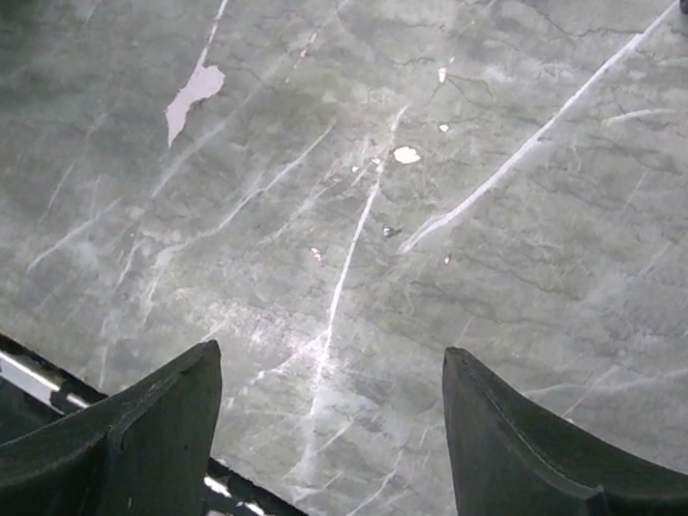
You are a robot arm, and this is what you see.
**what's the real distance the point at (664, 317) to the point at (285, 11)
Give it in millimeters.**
About 164mm.

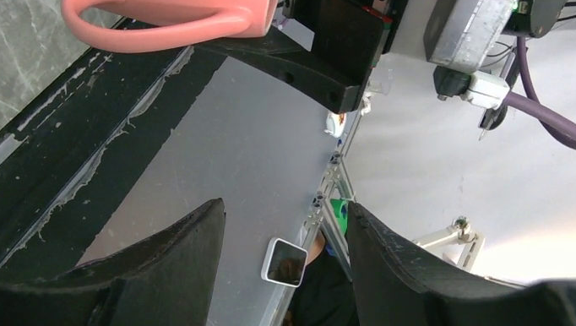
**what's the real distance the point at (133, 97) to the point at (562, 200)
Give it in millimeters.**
About 1651mm.

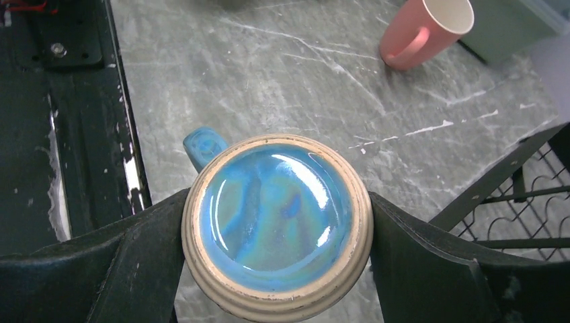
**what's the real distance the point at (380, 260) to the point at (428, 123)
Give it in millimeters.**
About 369mm.

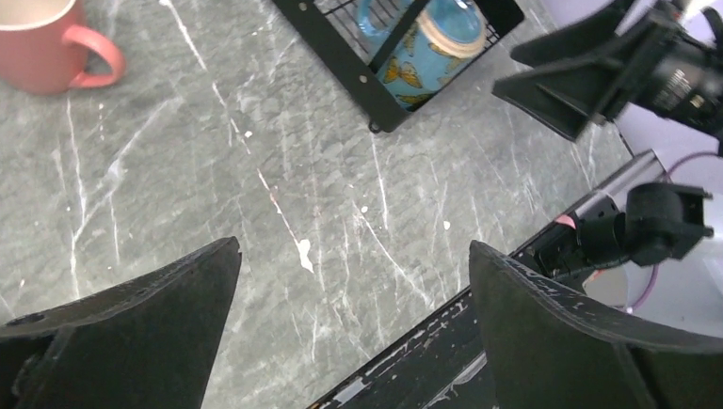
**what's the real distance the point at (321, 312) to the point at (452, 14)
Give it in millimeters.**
About 307mm.

